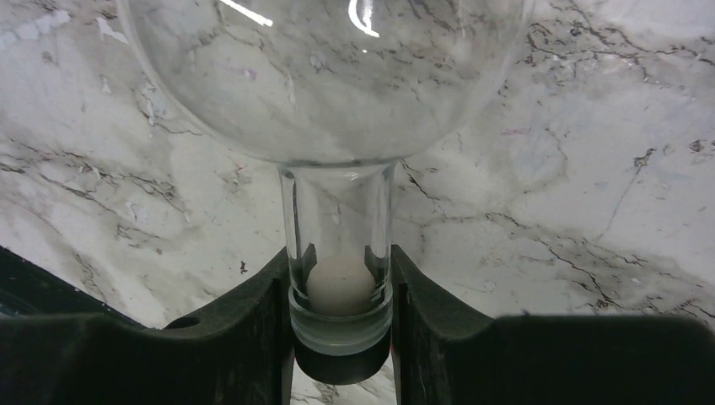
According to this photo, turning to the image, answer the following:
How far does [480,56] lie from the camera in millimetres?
134

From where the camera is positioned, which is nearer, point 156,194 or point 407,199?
point 407,199

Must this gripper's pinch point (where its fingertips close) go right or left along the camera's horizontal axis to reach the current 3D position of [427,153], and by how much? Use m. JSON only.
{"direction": "right", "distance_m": 0.035}

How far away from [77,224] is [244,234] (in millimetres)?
110

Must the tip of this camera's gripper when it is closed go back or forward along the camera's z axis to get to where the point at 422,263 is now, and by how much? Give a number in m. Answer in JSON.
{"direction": "forward", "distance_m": 0.032}

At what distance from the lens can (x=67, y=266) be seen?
0.235m

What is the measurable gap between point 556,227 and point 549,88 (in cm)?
6.1

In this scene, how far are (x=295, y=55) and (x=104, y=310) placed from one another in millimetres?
223

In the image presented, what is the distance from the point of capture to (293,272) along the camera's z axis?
0.114m

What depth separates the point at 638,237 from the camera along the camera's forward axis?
0.155 metres

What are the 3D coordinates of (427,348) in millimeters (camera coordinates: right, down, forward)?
(11, 23, 59)

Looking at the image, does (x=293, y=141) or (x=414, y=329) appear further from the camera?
(x=293, y=141)

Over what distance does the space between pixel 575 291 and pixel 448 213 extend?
7.2 centimetres

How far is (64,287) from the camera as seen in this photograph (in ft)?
0.804

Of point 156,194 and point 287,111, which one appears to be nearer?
point 287,111

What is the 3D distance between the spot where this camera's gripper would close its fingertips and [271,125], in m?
0.064

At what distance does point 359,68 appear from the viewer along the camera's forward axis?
0.142 metres

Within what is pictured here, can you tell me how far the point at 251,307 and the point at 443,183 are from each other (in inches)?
4.15

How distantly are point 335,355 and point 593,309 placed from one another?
5.48 inches

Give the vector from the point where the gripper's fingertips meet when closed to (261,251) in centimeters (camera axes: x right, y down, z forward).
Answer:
(-4.8, 0.7, 4.9)

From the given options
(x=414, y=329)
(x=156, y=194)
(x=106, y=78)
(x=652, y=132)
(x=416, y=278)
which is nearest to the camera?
(x=414, y=329)

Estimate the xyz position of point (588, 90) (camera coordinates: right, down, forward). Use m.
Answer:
(0.085, -0.042, 0.135)

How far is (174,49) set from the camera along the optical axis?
0.504 feet

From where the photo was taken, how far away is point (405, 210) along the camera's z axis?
17.1 cm

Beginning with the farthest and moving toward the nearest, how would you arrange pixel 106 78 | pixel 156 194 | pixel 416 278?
pixel 156 194, pixel 106 78, pixel 416 278

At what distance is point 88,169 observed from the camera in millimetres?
197

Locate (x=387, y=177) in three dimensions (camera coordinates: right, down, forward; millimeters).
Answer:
(12, -12, 161)
